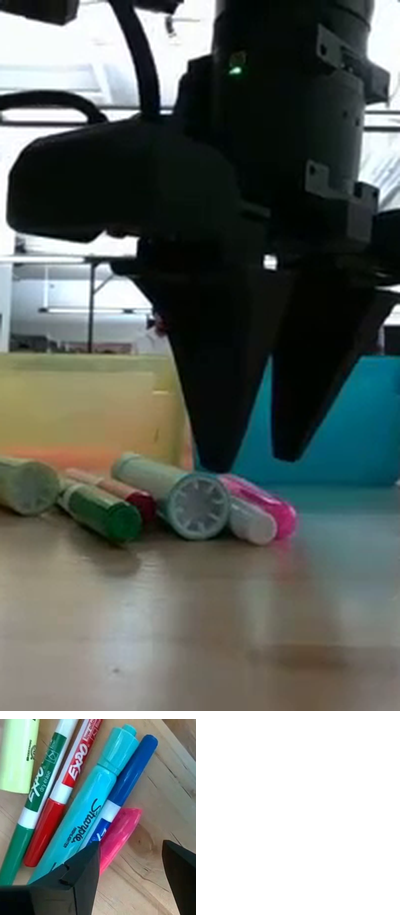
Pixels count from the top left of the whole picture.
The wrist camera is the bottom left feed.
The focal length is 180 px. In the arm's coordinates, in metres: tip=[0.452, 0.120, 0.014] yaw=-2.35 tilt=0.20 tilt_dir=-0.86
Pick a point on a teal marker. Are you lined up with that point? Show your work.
Teal marker: pixel (89, 817)
Where the gripper would land: (129, 841)
Error right in the image ≈ -0.026 m
Error up in the image ≈ 0.019 m
Image right, in the arm's axes = (cos(yaw), sin(yaw)) = (cos(-2.35), sin(-2.35)) = (-0.703, -0.711)
Image up, in the arm's axes = (-sin(yaw), cos(yaw)) = (0.711, -0.703)
Move = error right · image right + error up · image up = -0.026 · (-0.703, -0.711) + 0.019 · (0.711, -0.703) = (0.032, 0.005) m
New position = tip + move = (0.452, 0.120) + (0.032, 0.005) = (0.484, 0.125) m
Distance to move = √(0.032² + 0.005²) = 0.032 m
Lined up (within 0.02 m)? 0.032 ≥ 0.02, so no
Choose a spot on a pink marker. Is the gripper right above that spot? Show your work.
Pink marker: pixel (120, 839)
Where the gripper would land: (129, 841)
Error right in the image ≈ -0.007 m
Error up in the image ≈ 0.004 m
Image right, in the arm's axes = (cos(yaw), sin(yaw)) = (cos(-2.35), sin(-2.35)) = (-0.703, -0.711)
Image up, in the arm's axes = (-sin(yaw), cos(yaw)) = (0.711, -0.703)
Move = error right · image right + error up · image up = -0.007 · (-0.703, -0.711) + 0.004 · (0.711, -0.703) = (0.008, 0.002) m
New position = tip + move = (0.452, 0.120) + (0.008, 0.002) = (0.460, 0.122) m
Distance to move = √(0.008² + 0.002²) = 0.008 m
Lined up (within 0.02 m)? 0.008 < 0.02, so yes
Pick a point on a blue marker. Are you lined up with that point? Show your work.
Blue marker: pixel (127, 781)
Where the gripper would land: (129, 841)
Error right in the image ≈ -0.003 m
Error up in the image ≈ 0.040 m
Image right, in the arm's axes = (cos(yaw), sin(yaw)) = (cos(-2.35), sin(-2.35)) = (-0.703, -0.711)
Image up, in the arm's axes = (-sin(yaw), cos(yaw)) = (0.711, -0.703)
Move = error right · image right + error up · image up = -0.003 · (-0.703, -0.711) + 0.040 · (0.711, -0.703) = (0.031, -0.026) m
New position = tip + move = (0.452, 0.120) + (0.031, -0.026) = (0.483, 0.094) m
Distance to move = √(0.031² + (-0.026)²) = 0.040 m
Lined up (within 0.02 m)? 0.040 ≥ 0.02, so no
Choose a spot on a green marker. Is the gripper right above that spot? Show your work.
Green marker: pixel (29, 820)
Where the gripper would land: (129, 841)
Error right in the image ≈ -0.064 m
Error up in the image ≈ 0.017 m
Image right, in the arm's axes = (cos(yaw), sin(yaw)) = (cos(-2.35), sin(-2.35)) = (-0.703, -0.711)
Image up, in the arm's axes = (-sin(yaw), cos(yaw)) = (0.711, -0.703)
Move = error right · image right + error up · image up = -0.064 · (-0.703, -0.711) + 0.017 · (0.711, -0.703) = (0.057, 0.034) m
New position = tip + move = (0.452, 0.120) + (0.057, 0.034) = (0.509, 0.154) m
Distance to move = √(0.057² + 0.034²) = 0.066 m
Lined up (within 0.02 m)? 0.066 ≥ 0.02, so no
